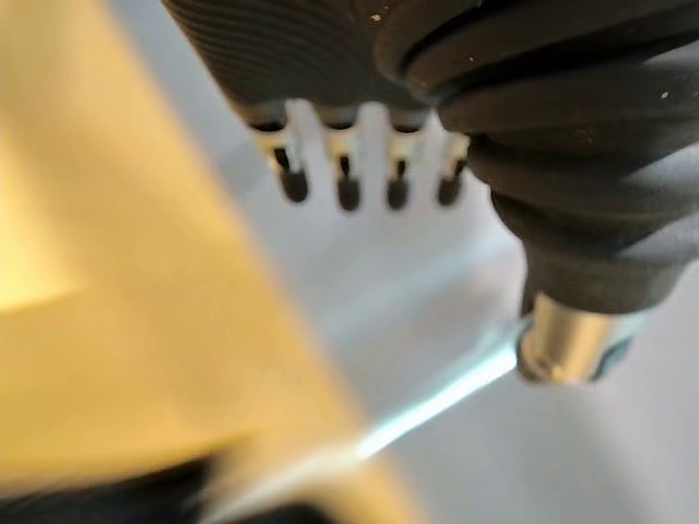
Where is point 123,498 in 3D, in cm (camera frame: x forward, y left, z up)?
(12.3, 8.9, -8.4)

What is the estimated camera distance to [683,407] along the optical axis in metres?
0.561

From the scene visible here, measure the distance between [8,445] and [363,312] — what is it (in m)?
0.502

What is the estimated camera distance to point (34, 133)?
18.6 centimetres

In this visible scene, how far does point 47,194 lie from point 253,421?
0.165 metres

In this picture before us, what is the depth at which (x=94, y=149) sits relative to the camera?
0.207 metres

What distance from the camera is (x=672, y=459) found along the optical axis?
572mm

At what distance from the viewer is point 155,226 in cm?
21.0

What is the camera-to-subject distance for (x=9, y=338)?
0.448 feet

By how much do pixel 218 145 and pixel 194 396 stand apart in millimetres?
546

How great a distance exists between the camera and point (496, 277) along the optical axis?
579 millimetres

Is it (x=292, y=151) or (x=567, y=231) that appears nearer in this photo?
(x=567, y=231)

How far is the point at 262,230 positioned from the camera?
60.1cm

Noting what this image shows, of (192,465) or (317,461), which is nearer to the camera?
(192,465)

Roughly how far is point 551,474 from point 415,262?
0.451m

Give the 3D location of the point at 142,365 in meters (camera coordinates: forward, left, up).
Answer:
(0.160, 0.105, -0.045)

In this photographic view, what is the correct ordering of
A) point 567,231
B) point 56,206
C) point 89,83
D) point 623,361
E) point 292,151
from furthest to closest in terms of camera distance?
point 623,361 > point 89,83 > point 56,206 > point 292,151 > point 567,231

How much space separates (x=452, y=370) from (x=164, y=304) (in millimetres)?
518

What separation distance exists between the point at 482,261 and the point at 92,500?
566mm

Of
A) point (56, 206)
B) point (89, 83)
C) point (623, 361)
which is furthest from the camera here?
point (623, 361)

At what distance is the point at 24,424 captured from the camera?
12.1 centimetres

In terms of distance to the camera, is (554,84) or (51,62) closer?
(554,84)

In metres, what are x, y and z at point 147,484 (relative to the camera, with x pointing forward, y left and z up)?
(0.133, 0.086, -0.085)
